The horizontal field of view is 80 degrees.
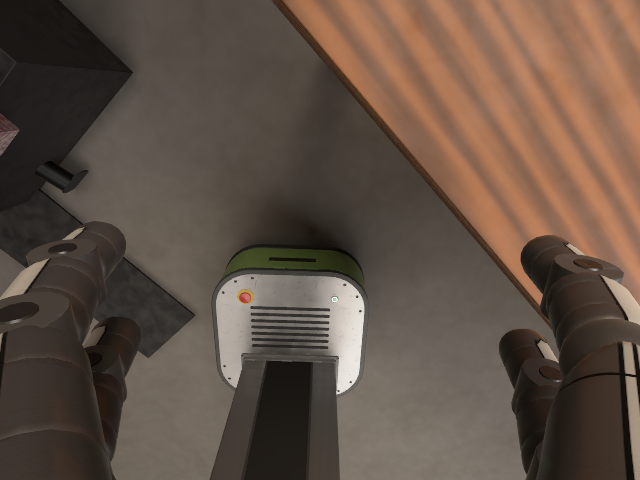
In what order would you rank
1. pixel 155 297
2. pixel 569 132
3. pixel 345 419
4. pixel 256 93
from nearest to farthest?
pixel 569 132 → pixel 256 93 → pixel 155 297 → pixel 345 419

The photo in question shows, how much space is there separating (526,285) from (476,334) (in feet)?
3.749

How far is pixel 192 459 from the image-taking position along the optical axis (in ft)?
5.503

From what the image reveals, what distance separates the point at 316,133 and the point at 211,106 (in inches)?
12.69

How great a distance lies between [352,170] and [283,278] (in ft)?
1.343

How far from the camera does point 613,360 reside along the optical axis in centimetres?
6.3

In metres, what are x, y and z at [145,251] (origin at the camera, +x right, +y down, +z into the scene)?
(-0.602, 0.040, 1.306)

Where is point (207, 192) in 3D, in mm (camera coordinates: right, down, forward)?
(-364, -154, 1226)

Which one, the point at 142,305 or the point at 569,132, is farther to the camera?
the point at 142,305

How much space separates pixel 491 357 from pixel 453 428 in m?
0.381

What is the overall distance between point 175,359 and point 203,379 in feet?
0.454

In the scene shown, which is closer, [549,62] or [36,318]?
[36,318]

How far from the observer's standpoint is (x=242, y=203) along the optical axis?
1238mm

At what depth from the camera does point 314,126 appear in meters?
1.146

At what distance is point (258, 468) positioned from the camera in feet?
2.675

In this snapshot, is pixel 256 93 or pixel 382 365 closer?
pixel 256 93

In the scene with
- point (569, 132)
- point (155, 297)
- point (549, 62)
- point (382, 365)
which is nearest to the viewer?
point (549, 62)

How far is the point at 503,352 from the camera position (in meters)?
0.136

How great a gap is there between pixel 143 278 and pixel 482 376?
133.2 cm

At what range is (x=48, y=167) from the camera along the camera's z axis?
43.41 inches

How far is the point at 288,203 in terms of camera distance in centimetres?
123.7

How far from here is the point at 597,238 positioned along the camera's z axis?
1.196 feet

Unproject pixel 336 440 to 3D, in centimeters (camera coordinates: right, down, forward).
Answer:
(3.9, 47.0, 88.7)
